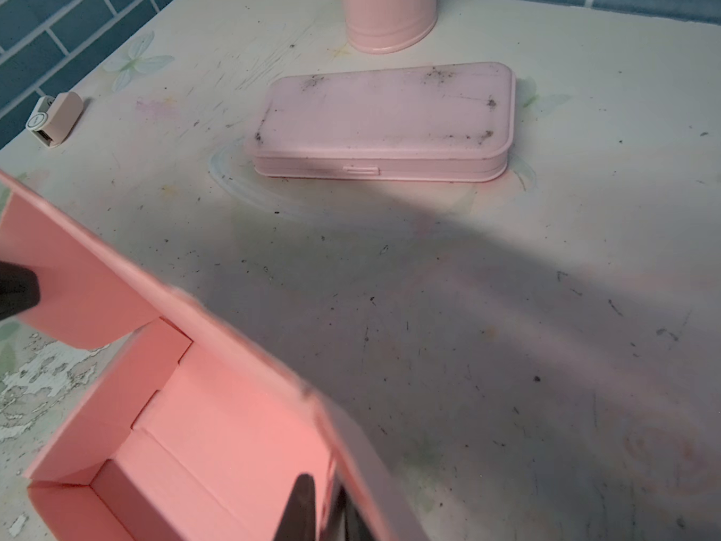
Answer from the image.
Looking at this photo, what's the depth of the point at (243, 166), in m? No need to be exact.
0.33 m
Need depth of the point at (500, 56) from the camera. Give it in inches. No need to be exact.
13 in
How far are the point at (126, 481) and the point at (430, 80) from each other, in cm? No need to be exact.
33 cm
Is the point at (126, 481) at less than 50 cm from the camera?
yes
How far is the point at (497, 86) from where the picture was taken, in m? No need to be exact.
0.27 m
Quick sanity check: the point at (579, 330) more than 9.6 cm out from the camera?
yes
